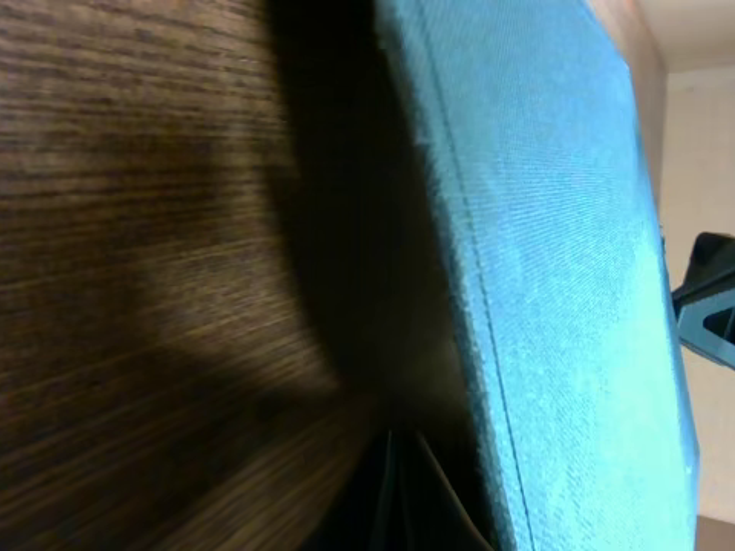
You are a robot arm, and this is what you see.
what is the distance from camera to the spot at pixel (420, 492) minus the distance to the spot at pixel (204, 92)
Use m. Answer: -0.028 m.
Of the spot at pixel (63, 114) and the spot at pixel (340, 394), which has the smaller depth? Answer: The spot at pixel (63, 114).
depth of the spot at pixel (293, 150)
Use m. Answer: 0.113 m.
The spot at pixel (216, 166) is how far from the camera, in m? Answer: 0.098 m.
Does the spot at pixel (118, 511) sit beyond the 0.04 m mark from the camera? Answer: Yep.
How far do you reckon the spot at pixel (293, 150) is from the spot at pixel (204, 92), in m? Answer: 0.024 m.
